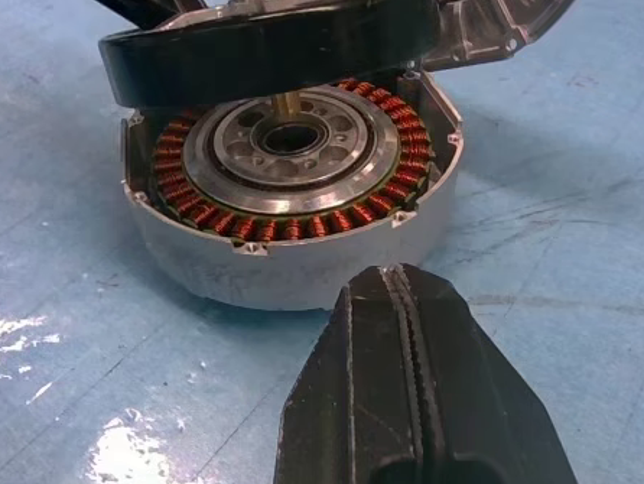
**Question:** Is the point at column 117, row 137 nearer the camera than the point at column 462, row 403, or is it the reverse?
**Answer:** The point at column 462, row 403

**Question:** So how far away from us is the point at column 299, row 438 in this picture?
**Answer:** Approximately 6.6 centimeters

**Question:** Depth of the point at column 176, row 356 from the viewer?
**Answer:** Approximately 14.7 centimeters

